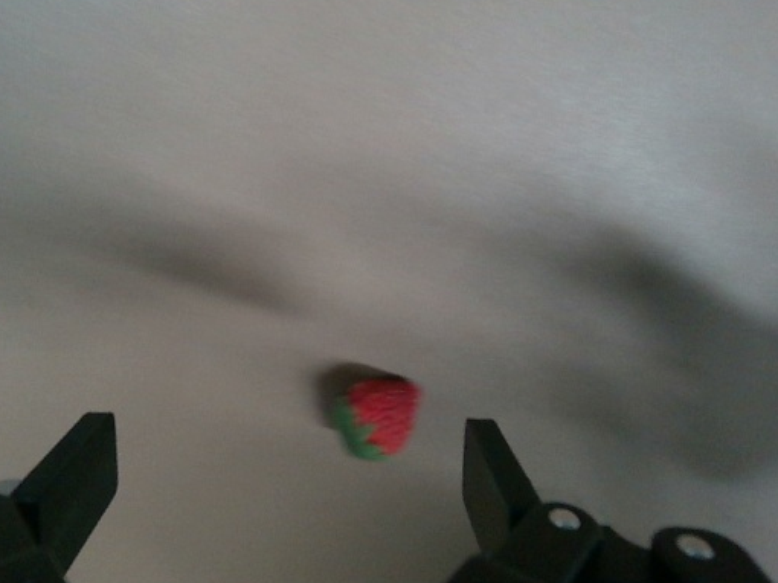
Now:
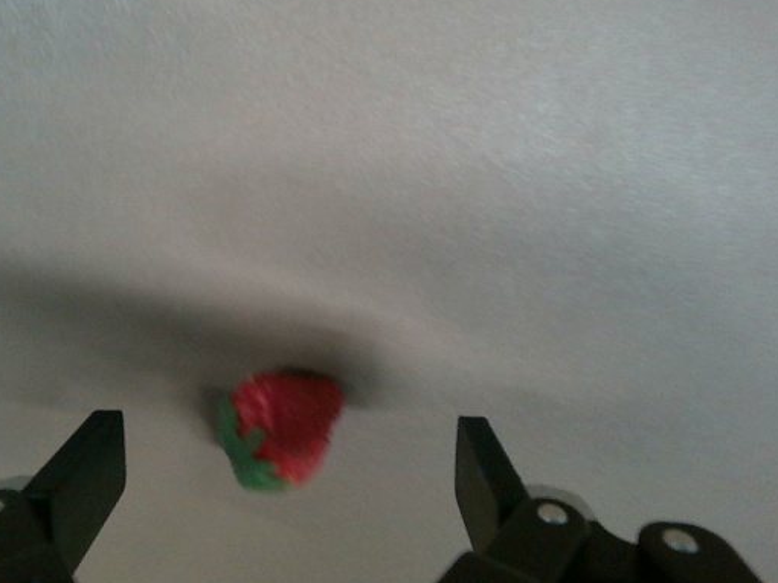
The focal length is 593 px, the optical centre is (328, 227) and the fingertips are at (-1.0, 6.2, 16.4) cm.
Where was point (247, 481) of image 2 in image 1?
[356, 451]
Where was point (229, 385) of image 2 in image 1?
[339, 381]
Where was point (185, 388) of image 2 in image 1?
[307, 381]
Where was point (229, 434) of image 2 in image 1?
[343, 420]
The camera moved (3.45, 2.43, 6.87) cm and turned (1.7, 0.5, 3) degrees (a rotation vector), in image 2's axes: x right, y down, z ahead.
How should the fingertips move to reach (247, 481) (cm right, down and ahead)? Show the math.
In image 1: (356, 451)
Lens distortion: small
Corrected for the turn = (356, 451) rotated by (-1.7, -0.5, -3) degrees = (363, 470)
Parallax in x = 363 - 247 = 116 px
Pixels from centre = 363 - 328 = 35 px
Depth = (focal length × move right - pixels from centre × move ahead) / parallax = (593 × 3.45 - 35 × 6.87) / 116 = (2045.85 - 240.45) / 116 = 1805.4 / 116 = 15.6 cm
Right of the camera = (x - centre x) × depth / focal length = (247 - 328) × 15.6 / 593 = -2.1 cm
Down from the camera = (y - centre y) × depth / focal length = (481 - 227) × 15.6 / 593 = 6.7 cm
Offset = (right, down, depth) - fingertips = (-2.1, 6.7, 15.6) - (-1.0, 6.2, 16.4) = (-1.1, 0.5, -0.8) cm
Between the fingers? yes
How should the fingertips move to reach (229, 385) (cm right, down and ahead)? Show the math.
In image 1: (339, 381)
Lens distortion: small
Corrected for the turn = (339, 381) rotated by (-1.7, -0.5, -3) degrees = (342, 399)
Parallax in x = 342 - 229 = 113 px
Pixels from centre = 342 - 328 = 14 px
Depth = (focal length × move right - pixels from centre × move ahead) / parallax = (593 × 3.45 - 14 × 6.87) / 113 = (2045.85 - 96.18) / 113 = 1949.67 / 113 = 17.3 cm
Right of the camera = (x - centre x) × depth / focal length = (229 - 328) × 17.3 / 593 = -2.9 cm
Down from the camera = (y - centre y) × depth / focal length = (385 - 227) × 17.3 / 593 = 4.6 cm
Offset = (right, down, depth) - fingertips = (-2.9, 4.6, 17.3) - (-1.0, 6.2, 16.4) = (-1.9, -1.6, 0.9) cm
Between the fingers? maybe
